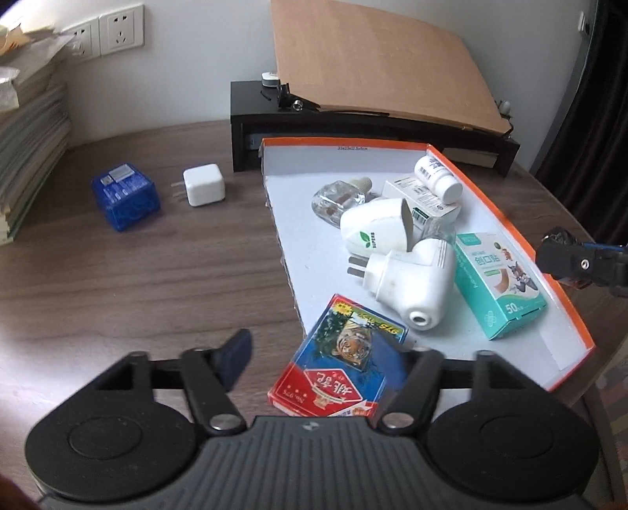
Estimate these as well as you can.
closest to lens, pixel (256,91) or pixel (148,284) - Pixel (148,284).
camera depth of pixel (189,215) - 0.276 metres.
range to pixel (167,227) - 0.261 metres.
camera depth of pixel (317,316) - 0.214 metres.
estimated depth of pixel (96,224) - 0.255 metres.
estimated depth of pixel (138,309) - 0.198 metres.
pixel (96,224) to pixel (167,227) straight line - 0.096 metres.
